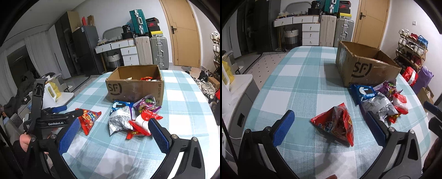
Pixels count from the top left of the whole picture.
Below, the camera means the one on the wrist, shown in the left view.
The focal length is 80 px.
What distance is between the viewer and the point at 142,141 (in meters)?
0.185

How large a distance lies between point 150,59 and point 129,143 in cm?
171.8

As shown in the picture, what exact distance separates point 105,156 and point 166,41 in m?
1.812

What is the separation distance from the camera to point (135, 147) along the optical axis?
175mm

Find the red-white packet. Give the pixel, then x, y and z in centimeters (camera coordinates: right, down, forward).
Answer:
[143, 121], at (6.7, 5.8, 18.0)

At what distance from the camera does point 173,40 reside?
1.347 m

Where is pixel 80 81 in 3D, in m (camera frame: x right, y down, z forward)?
(-0.954, -0.421, 2.280)

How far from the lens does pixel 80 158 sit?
0.565 feet

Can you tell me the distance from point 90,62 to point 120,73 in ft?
6.456

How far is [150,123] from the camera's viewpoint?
101 mm

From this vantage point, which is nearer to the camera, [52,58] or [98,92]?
[98,92]

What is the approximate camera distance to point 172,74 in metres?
0.428

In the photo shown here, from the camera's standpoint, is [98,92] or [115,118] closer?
[115,118]

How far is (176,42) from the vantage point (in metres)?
1.326

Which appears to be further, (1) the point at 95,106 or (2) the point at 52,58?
(2) the point at 52,58

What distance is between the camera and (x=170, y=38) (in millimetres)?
1341

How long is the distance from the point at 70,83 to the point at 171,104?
8.855 ft

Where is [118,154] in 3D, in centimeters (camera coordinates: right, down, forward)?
(1.1, 14.2, 17.0)
